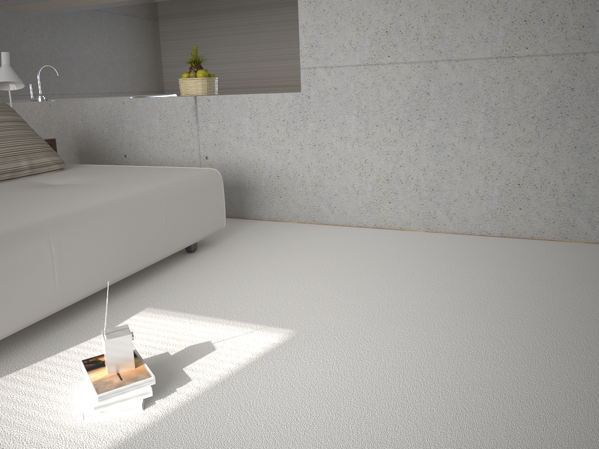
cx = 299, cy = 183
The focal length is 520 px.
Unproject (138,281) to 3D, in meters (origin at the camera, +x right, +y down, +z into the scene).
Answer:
(-0.91, 0.56, 2.92)

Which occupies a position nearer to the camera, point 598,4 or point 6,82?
point 598,4

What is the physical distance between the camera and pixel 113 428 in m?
1.63

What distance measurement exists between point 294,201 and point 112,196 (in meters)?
1.66

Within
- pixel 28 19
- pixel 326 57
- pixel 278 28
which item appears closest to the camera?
pixel 326 57

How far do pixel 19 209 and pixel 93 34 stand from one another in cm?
594

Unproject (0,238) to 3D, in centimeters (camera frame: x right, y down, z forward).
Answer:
(-119, 22, 206)

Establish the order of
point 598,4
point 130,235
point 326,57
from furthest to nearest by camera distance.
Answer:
point 326,57
point 598,4
point 130,235

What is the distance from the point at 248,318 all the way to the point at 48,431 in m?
0.95

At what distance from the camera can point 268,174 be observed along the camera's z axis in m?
4.11

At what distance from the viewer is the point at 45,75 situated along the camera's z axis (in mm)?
6913

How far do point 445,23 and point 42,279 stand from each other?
9.17ft

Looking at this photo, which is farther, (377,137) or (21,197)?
(377,137)

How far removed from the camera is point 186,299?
264 cm

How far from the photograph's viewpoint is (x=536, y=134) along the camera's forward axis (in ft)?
10.9

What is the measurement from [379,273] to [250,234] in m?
1.22

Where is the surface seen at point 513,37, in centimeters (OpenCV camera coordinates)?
(135, -92, 327)

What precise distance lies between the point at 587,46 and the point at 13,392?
342 cm

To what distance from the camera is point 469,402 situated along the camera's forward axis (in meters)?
1.70

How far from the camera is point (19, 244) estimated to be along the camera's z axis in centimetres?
211

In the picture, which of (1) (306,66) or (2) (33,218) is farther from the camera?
(1) (306,66)

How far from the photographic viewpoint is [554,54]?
320 cm

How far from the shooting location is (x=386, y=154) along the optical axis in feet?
12.2
